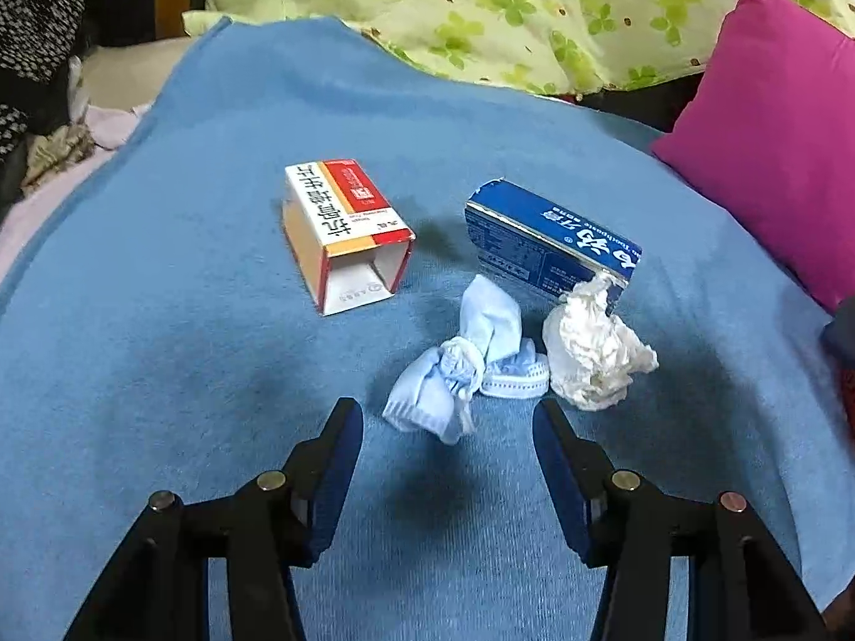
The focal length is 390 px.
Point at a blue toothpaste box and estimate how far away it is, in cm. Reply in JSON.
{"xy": [549, 242], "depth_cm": 17.5}
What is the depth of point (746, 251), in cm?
34.0
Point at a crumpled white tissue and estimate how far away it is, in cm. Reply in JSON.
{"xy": [593, 355], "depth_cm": 15.1}
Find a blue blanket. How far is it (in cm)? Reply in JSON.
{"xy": [132, 380], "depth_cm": 14.3}
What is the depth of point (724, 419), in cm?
18.3
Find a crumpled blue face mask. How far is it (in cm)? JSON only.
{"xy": [465, 364], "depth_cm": 15.7}
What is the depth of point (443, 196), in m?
0.287
